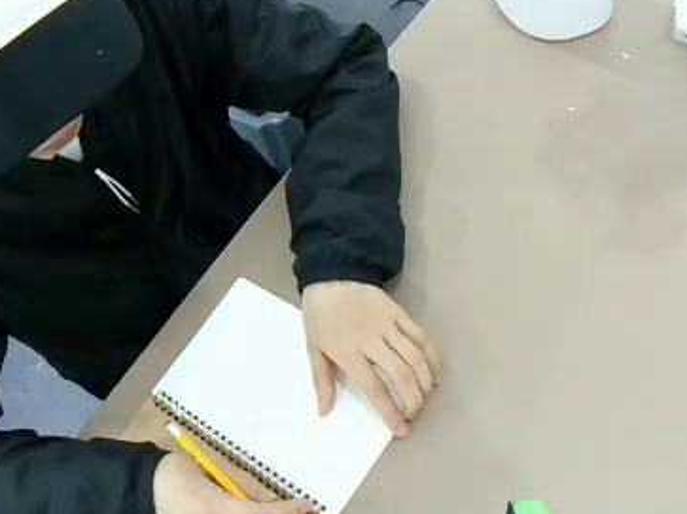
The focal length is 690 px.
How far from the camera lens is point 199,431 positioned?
0.573 metres

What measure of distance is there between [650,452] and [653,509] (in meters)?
0.046

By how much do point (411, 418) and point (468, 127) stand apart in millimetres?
308

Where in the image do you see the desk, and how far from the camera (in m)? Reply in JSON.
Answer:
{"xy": [640, 303], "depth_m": 0.558}

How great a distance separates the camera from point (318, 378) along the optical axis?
547mm

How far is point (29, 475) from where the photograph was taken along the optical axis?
0.521m

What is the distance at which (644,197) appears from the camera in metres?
0.607

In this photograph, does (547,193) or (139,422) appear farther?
(547,193)

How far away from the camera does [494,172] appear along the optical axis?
2.131 ft

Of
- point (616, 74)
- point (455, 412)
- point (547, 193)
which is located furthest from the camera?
point (616, 74)

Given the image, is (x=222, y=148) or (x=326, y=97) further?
(x=222, y=148)

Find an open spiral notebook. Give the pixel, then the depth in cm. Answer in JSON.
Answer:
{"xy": [269, 395], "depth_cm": 57.9}

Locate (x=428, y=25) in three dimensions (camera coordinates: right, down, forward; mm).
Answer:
(103, -270, 766)

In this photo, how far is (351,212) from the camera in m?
0.589

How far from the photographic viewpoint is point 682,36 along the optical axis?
0.687 metres

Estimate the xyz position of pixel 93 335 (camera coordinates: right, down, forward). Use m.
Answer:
(-0.261, 0.080, 0.682)

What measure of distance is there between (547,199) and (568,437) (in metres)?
0.224

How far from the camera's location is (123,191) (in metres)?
0.621

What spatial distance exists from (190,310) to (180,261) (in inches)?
3.20
